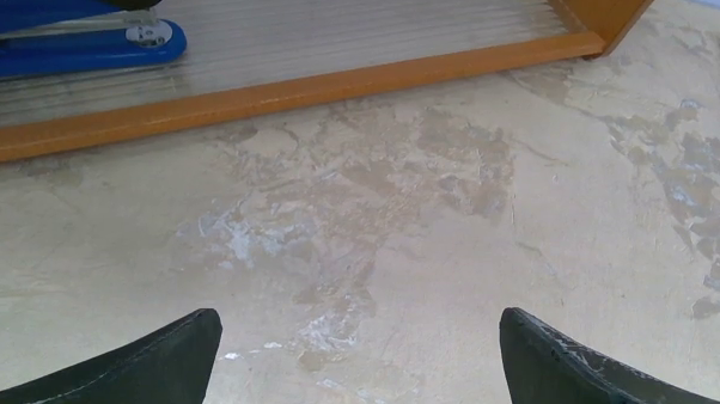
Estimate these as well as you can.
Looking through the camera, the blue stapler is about twenty-seven centimetres away.
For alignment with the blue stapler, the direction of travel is left.
